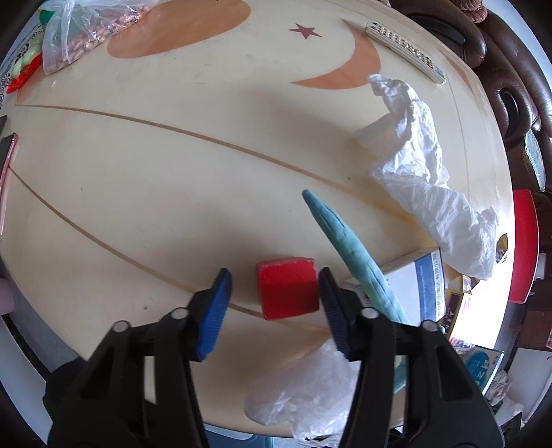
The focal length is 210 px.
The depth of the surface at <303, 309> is 10.2cm.
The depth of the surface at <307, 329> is 13.1cm.
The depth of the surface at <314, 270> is 10.6cm.
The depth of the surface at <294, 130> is 15.1cm.
